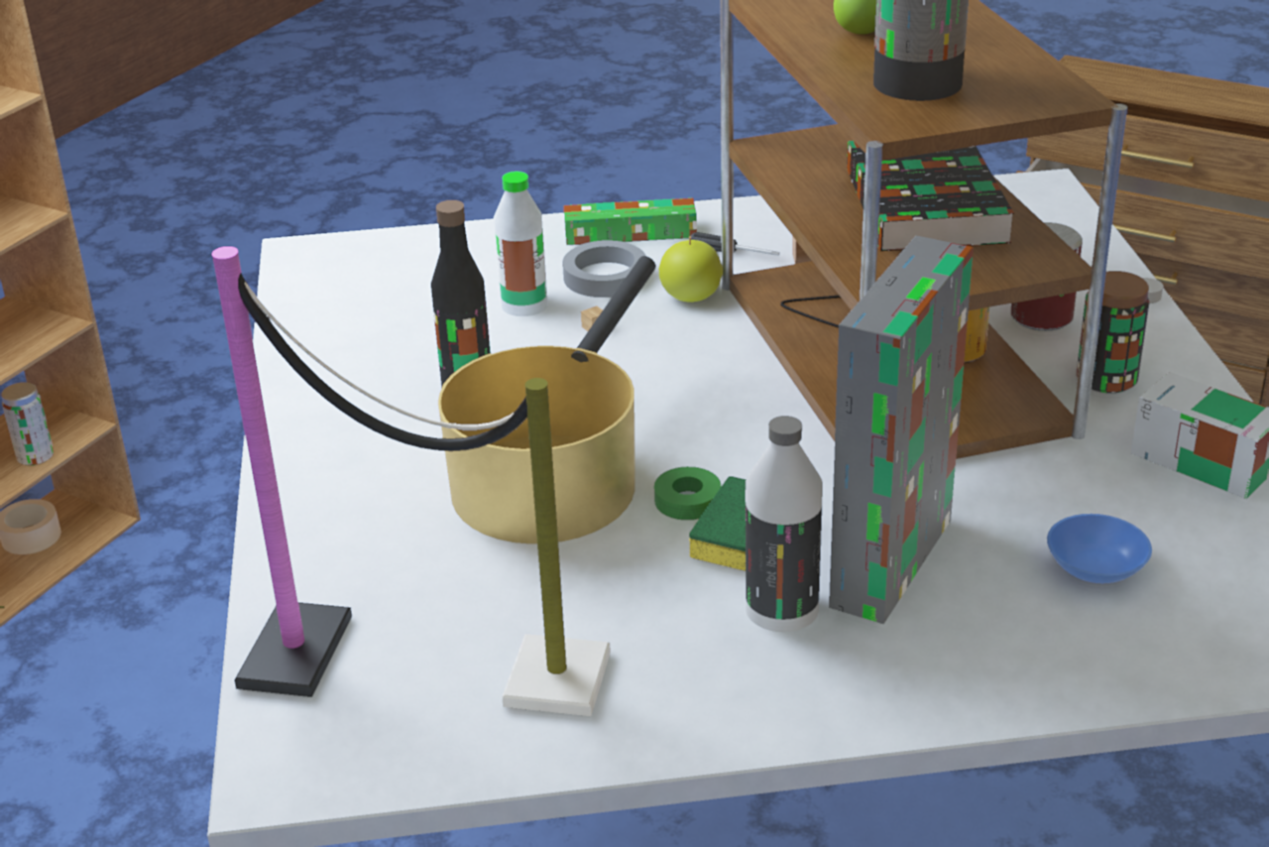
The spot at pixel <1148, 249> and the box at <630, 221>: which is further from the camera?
The spot at pixel <1148, 249>.
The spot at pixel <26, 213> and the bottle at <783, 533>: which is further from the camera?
The spot at pixel <26, 213>.
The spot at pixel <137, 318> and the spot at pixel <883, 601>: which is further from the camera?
The spot at pixel <137, 318>.
